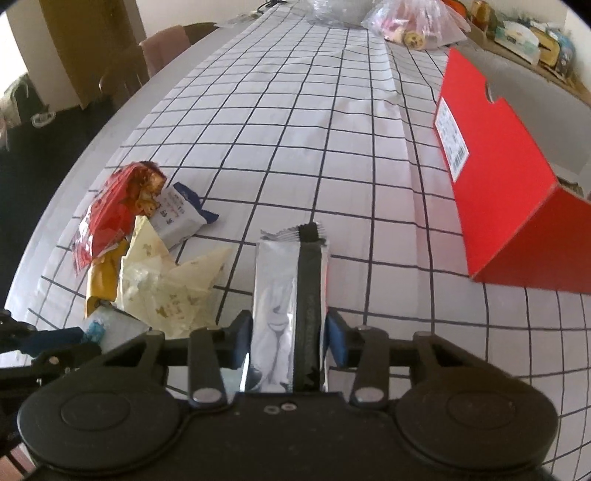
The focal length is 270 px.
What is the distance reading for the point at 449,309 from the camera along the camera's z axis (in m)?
0.163

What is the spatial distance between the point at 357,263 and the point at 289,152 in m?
0.129

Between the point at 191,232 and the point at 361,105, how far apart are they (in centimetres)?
24.5

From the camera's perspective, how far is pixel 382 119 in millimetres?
274

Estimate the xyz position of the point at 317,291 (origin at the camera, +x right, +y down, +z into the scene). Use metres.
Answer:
(0.014, 0.020, 0.139)

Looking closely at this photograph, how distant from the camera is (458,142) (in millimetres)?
201

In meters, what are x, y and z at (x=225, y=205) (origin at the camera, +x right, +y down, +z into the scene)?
(-0.053, -0.038, 0.222)

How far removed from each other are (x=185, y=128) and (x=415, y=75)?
0.361 metres

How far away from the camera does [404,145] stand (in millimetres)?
249

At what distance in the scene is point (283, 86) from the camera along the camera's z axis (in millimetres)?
325

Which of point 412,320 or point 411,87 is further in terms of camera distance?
point 411,87

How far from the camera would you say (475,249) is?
16.7cm

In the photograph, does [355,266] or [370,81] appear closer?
[355,266]

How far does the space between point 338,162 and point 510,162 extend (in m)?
0.152

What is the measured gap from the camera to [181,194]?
0.212 m

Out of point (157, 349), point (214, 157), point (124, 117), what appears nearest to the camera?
point (157, 349)

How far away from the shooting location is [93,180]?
0.869 ft

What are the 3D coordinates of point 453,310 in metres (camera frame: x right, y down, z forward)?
(0.113, 0.041, 0.163)

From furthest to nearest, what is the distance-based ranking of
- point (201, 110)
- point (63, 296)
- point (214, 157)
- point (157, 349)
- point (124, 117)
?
point (124, 117) > point (201, 110) > point (214, 157) > point (63, 296) > point (157, 349)

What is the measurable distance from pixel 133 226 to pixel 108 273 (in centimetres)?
4.0

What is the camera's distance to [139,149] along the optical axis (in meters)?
0.281

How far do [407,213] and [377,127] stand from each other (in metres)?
0.120

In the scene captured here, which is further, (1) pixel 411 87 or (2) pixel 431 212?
(1) pixel 411 87
